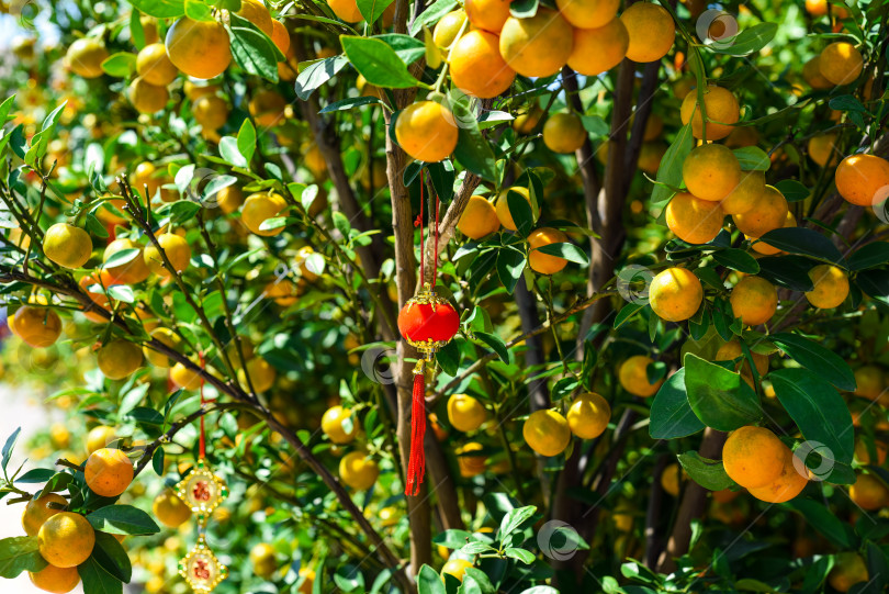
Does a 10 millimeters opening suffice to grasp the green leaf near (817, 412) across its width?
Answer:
no
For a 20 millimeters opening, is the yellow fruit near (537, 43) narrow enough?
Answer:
no
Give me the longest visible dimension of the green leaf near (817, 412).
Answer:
63 millimeters
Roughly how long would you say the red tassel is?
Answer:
82 millimeters
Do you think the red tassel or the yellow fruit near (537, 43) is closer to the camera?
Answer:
the yellow fruit
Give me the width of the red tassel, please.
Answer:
9 millimeters
